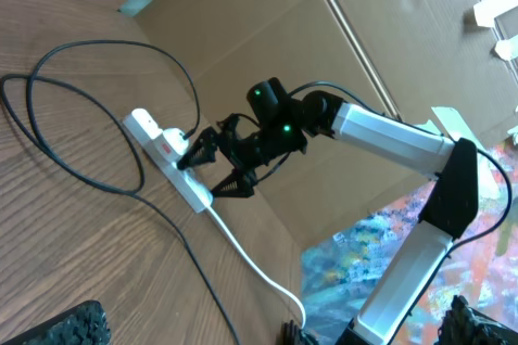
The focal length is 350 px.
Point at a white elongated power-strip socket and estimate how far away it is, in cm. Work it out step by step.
Location: (163, 142)
Endpoints: (137, 108), (211, 201)
Size in the image = sqrt((211 - 137)**2 + (201 - 108)**2) = 119 px
Actual size ~ 20.2 cm
Distance = focal length * actual size / size in the image = 350 * 20.2 / 119 = 59.4 cm
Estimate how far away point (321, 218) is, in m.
1.061
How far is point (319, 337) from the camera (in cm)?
124.3
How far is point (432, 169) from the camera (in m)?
0.523
